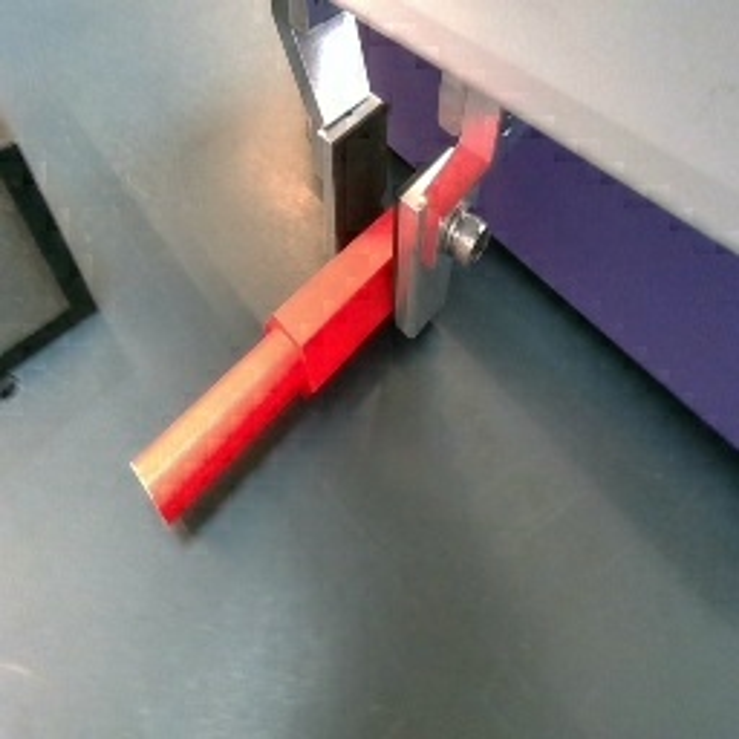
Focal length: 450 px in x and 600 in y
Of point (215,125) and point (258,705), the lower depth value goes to point (258,705).
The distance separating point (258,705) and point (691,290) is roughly 0.14 m.
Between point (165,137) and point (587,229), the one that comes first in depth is point (587,229).
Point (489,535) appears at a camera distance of 0.12 m.
